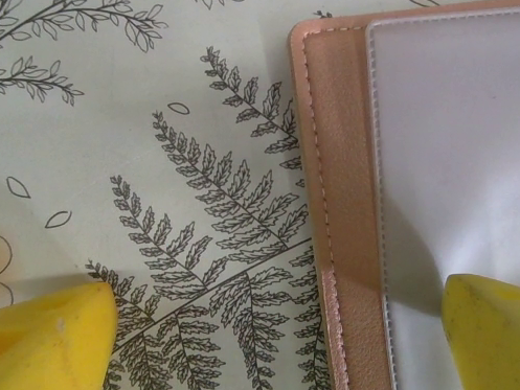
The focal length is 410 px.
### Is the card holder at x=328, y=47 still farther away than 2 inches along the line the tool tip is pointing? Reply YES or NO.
NO.

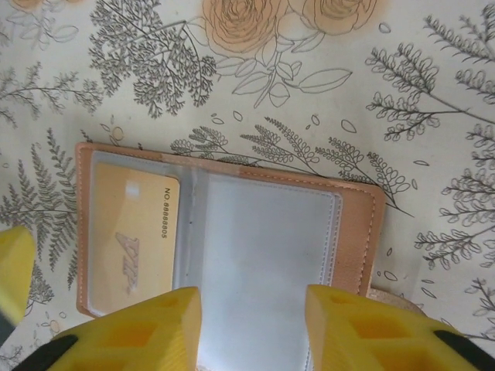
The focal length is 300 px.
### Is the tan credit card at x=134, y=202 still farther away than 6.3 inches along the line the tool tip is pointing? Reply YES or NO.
NO.

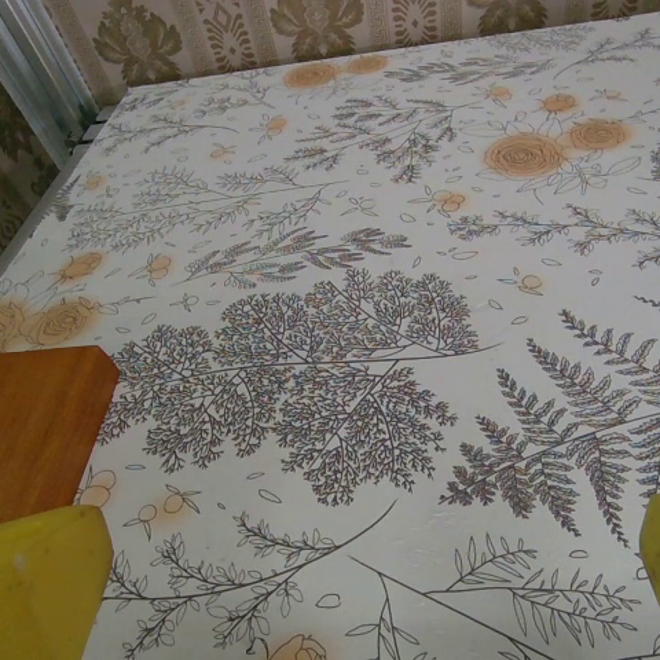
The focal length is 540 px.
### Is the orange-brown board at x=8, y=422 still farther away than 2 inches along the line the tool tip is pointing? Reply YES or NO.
YES.

